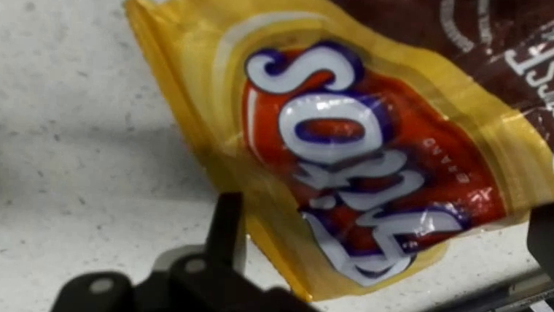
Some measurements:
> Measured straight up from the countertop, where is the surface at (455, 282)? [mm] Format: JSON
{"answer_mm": 0}
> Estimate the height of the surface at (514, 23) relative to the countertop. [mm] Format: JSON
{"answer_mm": 18}
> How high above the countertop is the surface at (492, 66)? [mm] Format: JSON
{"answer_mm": 20}
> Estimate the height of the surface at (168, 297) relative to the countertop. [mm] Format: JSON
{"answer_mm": 62}
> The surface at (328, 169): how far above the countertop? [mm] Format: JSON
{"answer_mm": 22}
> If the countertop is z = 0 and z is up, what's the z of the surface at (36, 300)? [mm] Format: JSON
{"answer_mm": 0}
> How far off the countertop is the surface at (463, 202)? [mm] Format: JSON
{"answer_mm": 27}
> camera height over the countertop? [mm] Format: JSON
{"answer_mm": 118}
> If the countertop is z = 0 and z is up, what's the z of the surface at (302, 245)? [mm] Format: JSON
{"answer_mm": 24}
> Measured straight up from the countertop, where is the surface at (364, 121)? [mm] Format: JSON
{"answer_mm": 21}
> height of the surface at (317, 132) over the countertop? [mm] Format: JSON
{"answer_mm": 20}
